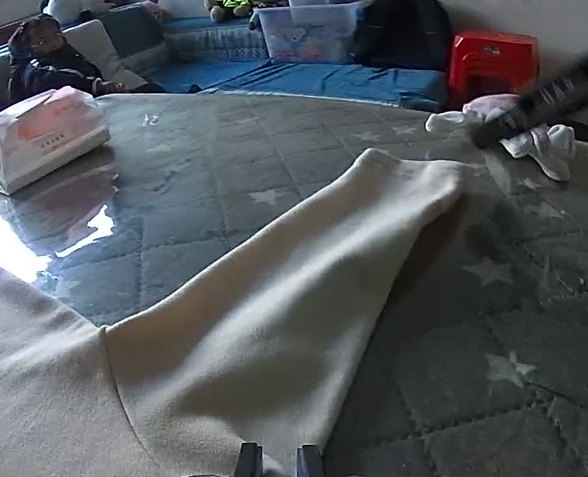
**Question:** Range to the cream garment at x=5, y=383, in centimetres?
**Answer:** 21.2

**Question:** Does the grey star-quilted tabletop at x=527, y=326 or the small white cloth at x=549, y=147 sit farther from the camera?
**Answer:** small white cloth

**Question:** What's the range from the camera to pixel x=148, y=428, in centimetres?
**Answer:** 17.8

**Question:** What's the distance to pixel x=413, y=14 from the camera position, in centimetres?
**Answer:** 185.0

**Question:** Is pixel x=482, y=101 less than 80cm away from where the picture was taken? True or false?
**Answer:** True.

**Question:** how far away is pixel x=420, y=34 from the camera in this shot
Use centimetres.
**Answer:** 184.4

